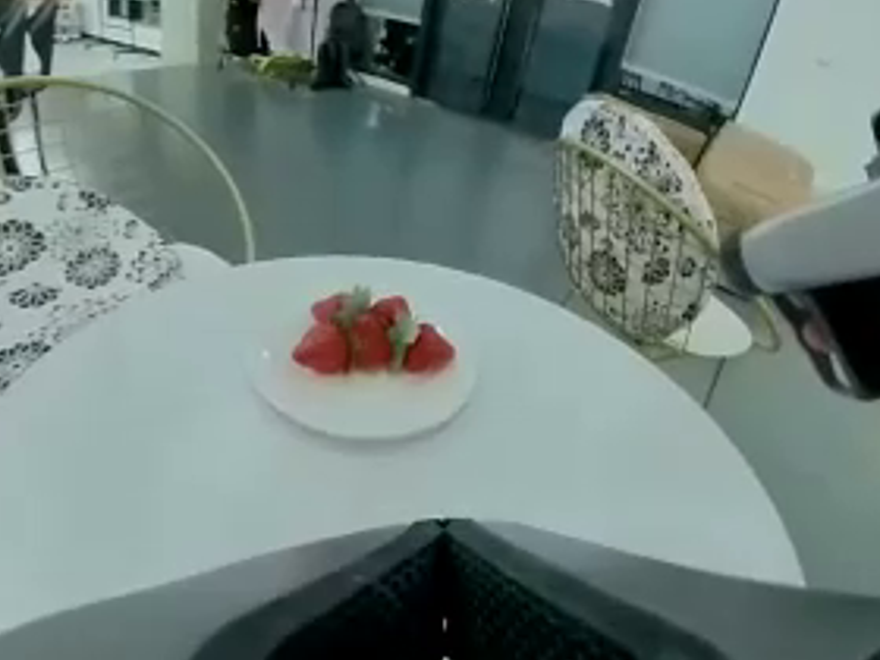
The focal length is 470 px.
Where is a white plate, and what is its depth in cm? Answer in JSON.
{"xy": [334, 403], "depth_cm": 27.5}
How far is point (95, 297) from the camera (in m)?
0.560
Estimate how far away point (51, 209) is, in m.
0.578
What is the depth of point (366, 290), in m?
0.327
